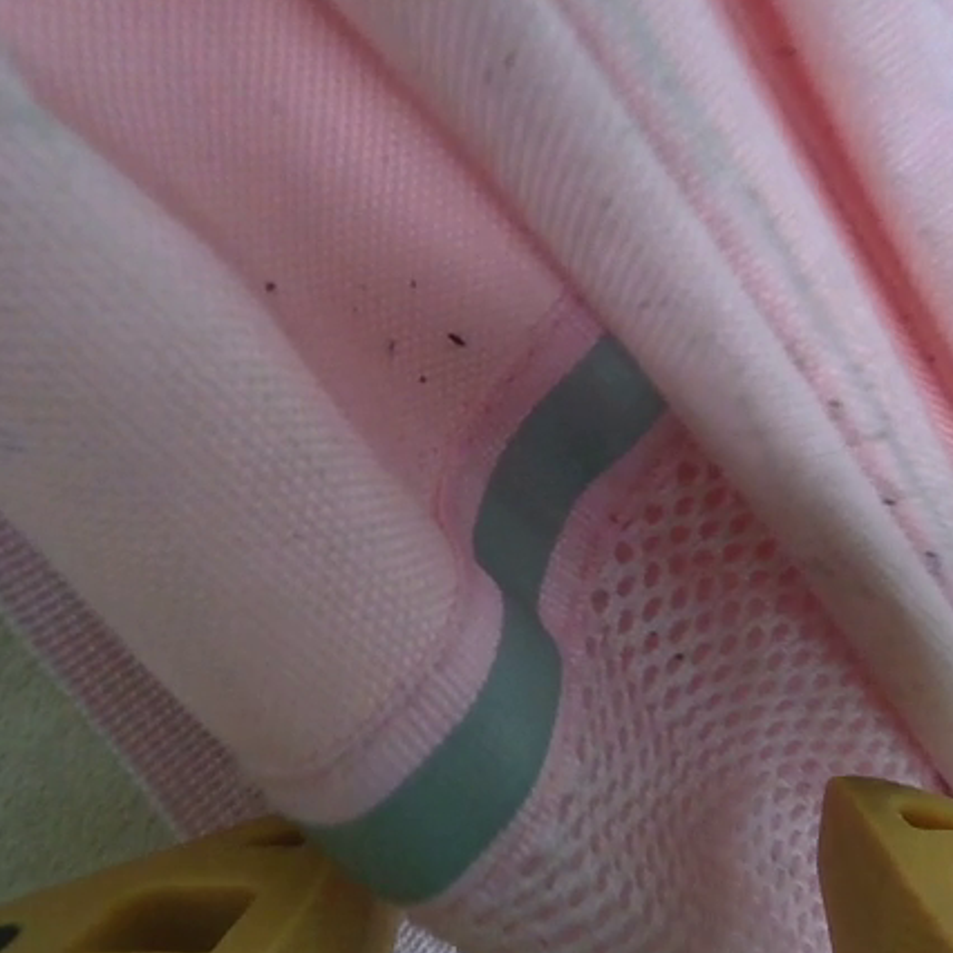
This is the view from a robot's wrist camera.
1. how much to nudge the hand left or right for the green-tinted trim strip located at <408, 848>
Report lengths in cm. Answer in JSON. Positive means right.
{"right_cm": -1.6}
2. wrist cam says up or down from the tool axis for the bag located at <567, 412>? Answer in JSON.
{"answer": "up"}
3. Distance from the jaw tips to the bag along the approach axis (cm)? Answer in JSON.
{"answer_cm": 2.3}
